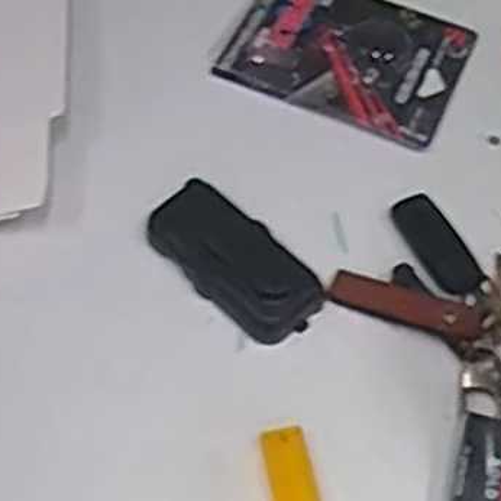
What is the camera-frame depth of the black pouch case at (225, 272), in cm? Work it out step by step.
Edges: (167, 199), (305, 328)
True size across the view ~ 10.6 cm
Apparent size = sqrt((305 - 167)**2 + (328 - 199)**2) = 189 px
Focal length ~ 950 px
Distance from the camera = focal length * true size / apparent size = 950 * 10.6 / 189 = 53.3 cm
